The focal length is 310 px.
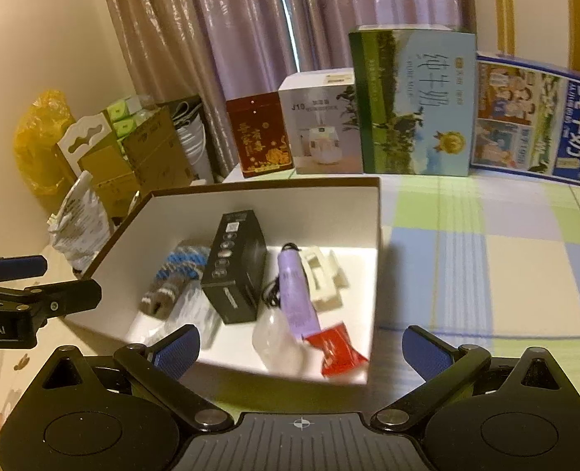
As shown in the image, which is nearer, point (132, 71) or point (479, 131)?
point (479, 131)

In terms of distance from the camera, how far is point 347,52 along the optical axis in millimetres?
1199

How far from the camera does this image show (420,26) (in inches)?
15.15

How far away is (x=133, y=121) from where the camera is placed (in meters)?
1.199

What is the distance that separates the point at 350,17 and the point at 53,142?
1.412 meters

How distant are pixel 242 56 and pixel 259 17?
23.6 centimetres

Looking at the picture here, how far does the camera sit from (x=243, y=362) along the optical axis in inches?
13.14

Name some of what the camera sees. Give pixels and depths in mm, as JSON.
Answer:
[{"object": "checked table", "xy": [510, 265], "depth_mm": 349}, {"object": "red sachet", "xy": [338, 350], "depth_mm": 293}, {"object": "white storage box", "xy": [335, 210], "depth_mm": 394}]

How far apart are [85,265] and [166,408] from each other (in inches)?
45.05

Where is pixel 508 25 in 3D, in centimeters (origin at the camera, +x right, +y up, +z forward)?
(63.7, 64.4, 58.5)

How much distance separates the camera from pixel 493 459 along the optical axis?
3.5 centimetres

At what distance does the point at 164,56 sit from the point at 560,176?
6.057 ft

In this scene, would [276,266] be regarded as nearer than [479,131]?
Yes

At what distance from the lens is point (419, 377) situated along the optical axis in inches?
10.92

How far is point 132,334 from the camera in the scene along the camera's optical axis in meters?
0.392

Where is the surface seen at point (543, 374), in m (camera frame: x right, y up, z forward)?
(0.071, -0.038, 0.058)

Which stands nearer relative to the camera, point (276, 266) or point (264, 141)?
point (276, 266)

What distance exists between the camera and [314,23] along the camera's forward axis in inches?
44.70
